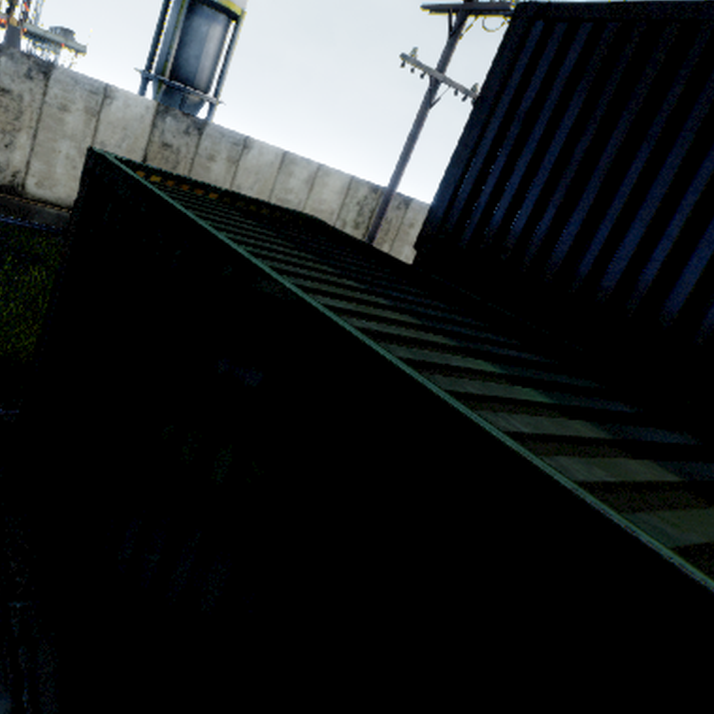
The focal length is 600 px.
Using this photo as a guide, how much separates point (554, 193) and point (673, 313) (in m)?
1.73

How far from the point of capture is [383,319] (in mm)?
3378

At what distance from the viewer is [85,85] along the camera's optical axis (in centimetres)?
1203

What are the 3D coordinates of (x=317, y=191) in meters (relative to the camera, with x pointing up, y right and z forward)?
(4.72, -1.19, 16.80)

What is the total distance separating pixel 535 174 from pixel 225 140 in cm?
994

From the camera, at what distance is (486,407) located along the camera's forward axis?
8.40 feet

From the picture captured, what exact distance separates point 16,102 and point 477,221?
1013 cm

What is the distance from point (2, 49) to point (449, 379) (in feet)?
41.7

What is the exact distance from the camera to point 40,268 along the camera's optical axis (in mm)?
10373

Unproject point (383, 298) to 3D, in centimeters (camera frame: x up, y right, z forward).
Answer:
(39, 15, 395)

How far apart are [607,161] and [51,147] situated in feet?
36.8

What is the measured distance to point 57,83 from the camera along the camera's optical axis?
460 inches

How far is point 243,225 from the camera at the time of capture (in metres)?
4.73

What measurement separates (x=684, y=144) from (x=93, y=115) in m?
11.5

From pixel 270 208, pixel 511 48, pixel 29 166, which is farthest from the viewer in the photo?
pixel 29 166

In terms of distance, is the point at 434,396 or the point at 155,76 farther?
the point at 155,76

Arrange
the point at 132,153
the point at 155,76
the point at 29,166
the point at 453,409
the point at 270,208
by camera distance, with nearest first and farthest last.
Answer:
the point at 453,409 < the point at 270,208 < the point at 29,166 < the point at 132,153 < the point at 155,76

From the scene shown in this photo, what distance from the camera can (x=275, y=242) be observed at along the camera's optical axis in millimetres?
4513

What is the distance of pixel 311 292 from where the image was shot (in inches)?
132

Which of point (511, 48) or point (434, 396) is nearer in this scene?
point (434, 396)

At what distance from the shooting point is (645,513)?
206 cm

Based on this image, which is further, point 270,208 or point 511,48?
point 511,48

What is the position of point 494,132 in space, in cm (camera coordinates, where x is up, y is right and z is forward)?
(262, 154, 718)
